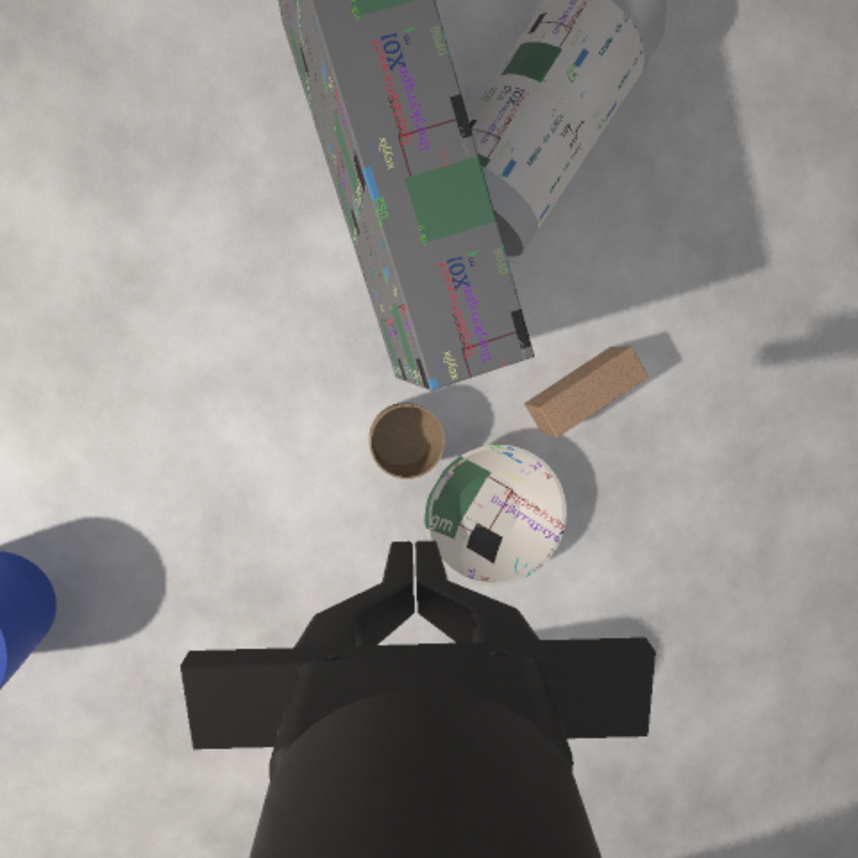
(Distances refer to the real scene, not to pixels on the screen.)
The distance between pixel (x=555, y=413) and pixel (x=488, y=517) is 8.4 centimetres.
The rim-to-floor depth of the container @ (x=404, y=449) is 2.9 centimetres.
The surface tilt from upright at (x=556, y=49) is 65 degrees.
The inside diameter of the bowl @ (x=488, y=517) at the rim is 8.7 centimetres.
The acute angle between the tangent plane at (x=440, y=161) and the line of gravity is 90 degrees.
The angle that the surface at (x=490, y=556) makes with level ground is 41 degrees.
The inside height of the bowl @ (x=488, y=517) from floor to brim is 2.0 centimetres.
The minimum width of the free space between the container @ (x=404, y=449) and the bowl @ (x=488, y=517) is 0.8 centimetres.
